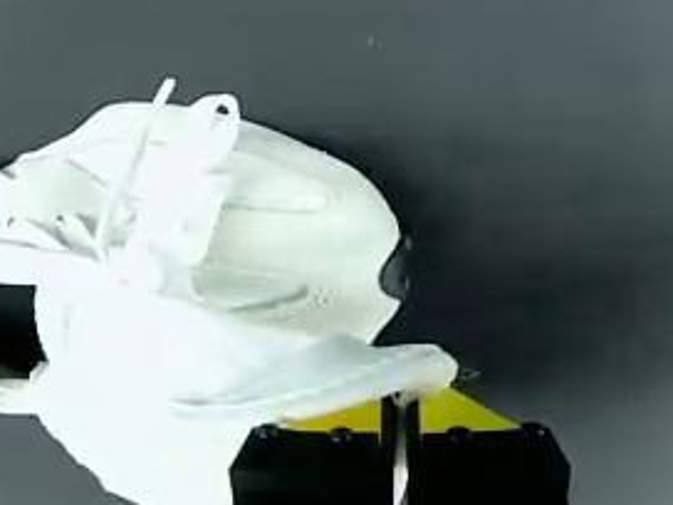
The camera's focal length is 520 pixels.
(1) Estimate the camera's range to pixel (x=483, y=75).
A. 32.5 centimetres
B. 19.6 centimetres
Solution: B.
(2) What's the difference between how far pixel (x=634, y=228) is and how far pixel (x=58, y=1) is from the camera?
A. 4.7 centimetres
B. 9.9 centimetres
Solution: A.
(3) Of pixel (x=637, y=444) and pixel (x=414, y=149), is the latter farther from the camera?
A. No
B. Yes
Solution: A.
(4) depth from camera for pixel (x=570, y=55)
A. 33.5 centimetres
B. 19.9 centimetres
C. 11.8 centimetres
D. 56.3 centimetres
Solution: B.
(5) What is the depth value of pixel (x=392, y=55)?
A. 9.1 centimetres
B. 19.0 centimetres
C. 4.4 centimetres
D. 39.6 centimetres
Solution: B.
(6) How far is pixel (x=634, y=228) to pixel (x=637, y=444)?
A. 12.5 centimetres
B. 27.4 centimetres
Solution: A.
